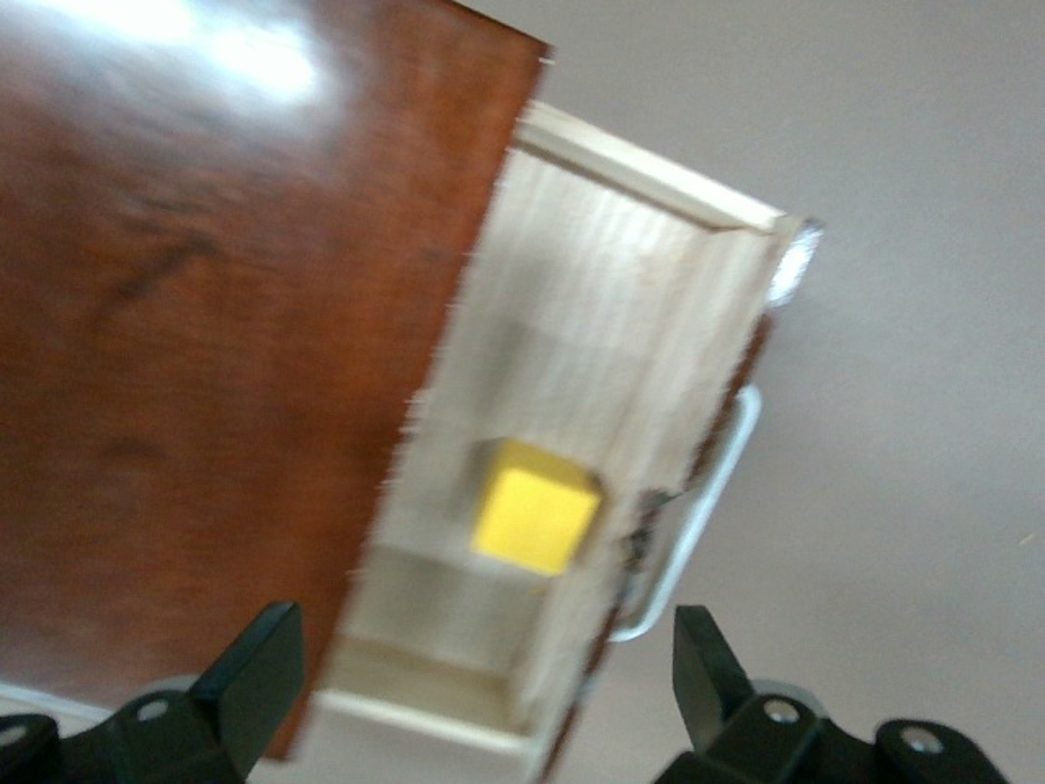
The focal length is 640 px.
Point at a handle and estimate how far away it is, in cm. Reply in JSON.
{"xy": [702, 497], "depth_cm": 31.1}
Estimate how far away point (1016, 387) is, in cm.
49.9
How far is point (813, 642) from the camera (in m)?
0.55
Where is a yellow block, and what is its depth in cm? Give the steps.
Pixel: (542, 498)
Edge pixels: (517, 563), (555, 455)
Size in the image = sqrt((555 - 517)^2 + (563 - 455)^2) = 114 px
True size: about 6.1 cm
Distance from the camera = focal length * true size / size in the image = 640 * 6.1 / 114 = 34.2 cm
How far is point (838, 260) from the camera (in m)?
0.47
